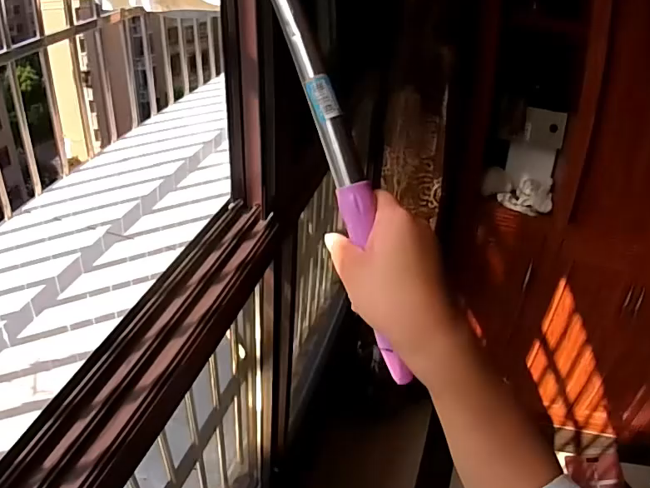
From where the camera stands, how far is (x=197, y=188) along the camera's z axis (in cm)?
108.5

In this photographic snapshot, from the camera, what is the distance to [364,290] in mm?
312

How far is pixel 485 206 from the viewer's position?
1.43 meters

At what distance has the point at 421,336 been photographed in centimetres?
30.1

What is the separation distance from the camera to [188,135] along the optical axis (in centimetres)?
131.9

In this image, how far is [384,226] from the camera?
12.79 inches

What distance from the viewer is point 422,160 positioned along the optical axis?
1240 mm

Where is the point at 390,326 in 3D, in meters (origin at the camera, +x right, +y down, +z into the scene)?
(0.040, 0.049, 0.304)

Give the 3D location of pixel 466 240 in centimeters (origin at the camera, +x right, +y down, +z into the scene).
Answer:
(41.8, -1.1, 145.5)

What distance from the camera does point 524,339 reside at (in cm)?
162.6

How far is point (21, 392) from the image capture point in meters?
0.58
